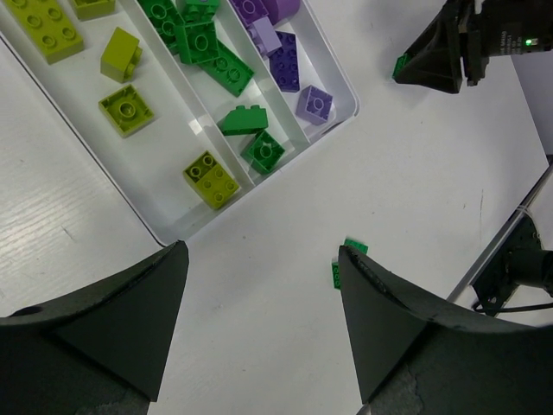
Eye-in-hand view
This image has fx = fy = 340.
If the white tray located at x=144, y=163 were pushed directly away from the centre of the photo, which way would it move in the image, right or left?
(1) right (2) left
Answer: 2
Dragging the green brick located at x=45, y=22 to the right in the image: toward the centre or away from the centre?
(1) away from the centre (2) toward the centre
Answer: 2
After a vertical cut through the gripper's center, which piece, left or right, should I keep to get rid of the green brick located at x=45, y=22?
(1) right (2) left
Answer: 1
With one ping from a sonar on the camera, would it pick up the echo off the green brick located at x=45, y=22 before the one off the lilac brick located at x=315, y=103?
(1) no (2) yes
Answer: 2
